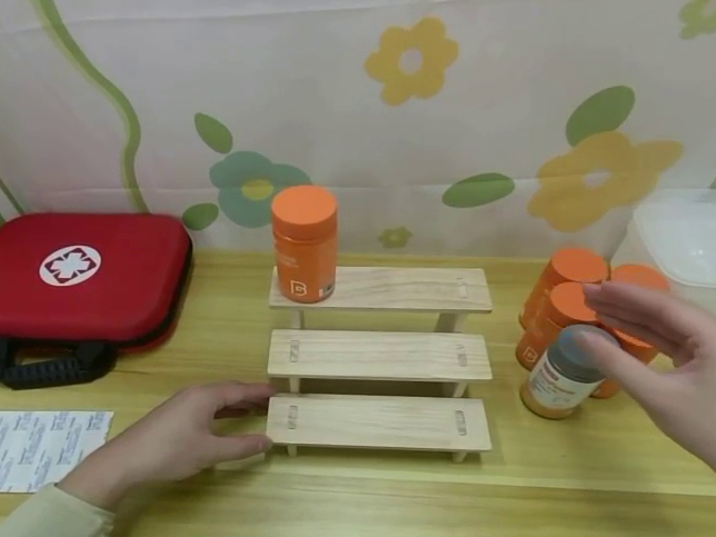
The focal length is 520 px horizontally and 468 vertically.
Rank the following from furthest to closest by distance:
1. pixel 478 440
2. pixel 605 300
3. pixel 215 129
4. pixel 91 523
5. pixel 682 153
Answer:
pixel 682 153 → pixel 215 129 → pixel 478 440 → pixel 605 300 → pixel 91 523

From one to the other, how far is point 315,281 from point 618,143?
0.369 metres

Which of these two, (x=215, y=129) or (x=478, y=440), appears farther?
(x=215, y=129)

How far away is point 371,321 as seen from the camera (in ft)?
1.893

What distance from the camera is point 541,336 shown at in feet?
1.721

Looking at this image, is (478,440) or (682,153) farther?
(682,153)

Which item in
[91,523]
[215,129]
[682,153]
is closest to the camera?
[91,523]

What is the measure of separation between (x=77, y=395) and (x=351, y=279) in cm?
32.2

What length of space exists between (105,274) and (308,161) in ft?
0.872

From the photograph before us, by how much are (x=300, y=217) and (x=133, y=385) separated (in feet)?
0.974

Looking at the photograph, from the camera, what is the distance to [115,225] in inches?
24.30

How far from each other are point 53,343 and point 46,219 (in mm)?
216

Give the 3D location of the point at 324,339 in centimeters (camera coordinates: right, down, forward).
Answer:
(-3.2, 7.5, 48.9)

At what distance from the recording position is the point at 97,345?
507mm

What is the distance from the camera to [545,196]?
628 millimetres

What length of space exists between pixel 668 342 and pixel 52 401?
55.8 centimetres

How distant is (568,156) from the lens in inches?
23.12

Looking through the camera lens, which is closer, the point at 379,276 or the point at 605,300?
the point at 605,300

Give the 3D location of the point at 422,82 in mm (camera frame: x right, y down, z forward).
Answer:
(57, -189, 499)

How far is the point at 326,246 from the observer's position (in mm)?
421

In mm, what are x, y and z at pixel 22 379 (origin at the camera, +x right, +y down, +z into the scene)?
(-354, 129, 501)

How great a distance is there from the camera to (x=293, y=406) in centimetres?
47.2

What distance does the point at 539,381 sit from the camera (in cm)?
50.1
